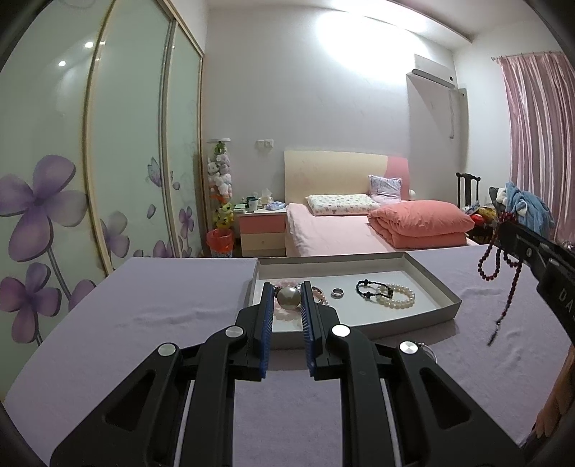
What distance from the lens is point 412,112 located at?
6.897ft

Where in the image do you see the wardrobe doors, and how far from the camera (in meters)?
(108, 151), 0.715 meters

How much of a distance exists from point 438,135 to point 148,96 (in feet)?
10.32

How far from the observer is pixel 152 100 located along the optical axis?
1.04 m

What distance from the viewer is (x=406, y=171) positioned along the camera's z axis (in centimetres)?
225.3

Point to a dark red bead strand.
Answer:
[497,267]

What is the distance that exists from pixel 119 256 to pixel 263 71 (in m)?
2.17

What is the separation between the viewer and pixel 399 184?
7.273ft

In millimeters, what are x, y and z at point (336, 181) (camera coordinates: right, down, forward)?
(522, -544, 2248)

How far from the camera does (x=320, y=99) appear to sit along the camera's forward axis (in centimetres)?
202.5

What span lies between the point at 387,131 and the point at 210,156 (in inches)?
77.35

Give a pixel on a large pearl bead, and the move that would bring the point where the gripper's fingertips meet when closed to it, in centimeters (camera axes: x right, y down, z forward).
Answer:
(288, 298), offset (0.1, 0.2, -0.9)

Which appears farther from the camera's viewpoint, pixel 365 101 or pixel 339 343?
pixel 365 101

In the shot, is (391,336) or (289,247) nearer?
(391,336)

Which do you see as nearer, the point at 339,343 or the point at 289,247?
the point at 339,343

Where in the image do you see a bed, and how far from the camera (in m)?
(345, 230), 1.569 m

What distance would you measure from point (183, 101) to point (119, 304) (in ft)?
6.00

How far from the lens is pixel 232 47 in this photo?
174.3cm

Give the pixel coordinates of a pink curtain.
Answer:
(539, 144)

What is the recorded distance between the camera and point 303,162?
7.151ft

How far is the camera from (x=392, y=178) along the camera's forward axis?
224.9cm

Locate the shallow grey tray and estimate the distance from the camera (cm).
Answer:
(446,298), 29.0 cm

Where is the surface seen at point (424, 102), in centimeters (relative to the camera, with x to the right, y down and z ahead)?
(176.9, -168.1, 205.7)
